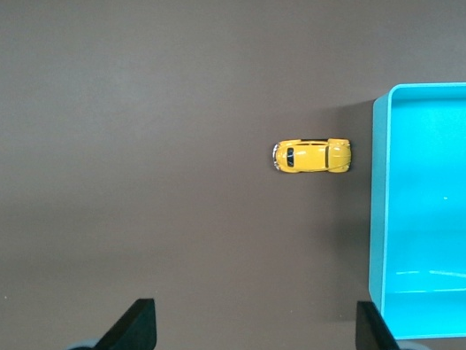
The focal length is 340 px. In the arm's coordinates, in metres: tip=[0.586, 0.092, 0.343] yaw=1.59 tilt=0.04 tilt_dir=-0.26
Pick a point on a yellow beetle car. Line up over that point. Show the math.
Yellow beetle car: pixel (329, 155)
Where the gripper would land: (274, 187)
Offset right in the image: about 0.075 m
Offset up in the image: about 0.050 m
Image right, in the arm's axes = (cos(yaw), sin(yaw)) = (cos(1.59), sin(1.59)) = (-0.019, 1.000)
Image up, in the arm's axes = (-sin(yaw), cos(yaw)) = (-1.000, -0.019)
Move = offset right * image right + offset up * image up = 0.075 * (-0.019, 1.000) + 0.050 * (-1.000, -0.019) = (-0.051, 0.074) m
New position = tip + move = (0.586, 0.092) + (-0.051, 0.074) = (0.535, 0.166) m
Distance to move = sqrt((-0.051)^2 + 0.074^2) = 0.090 m
Lined up before the move (within 0.02 m)? 0.090 >= 0.02, so no
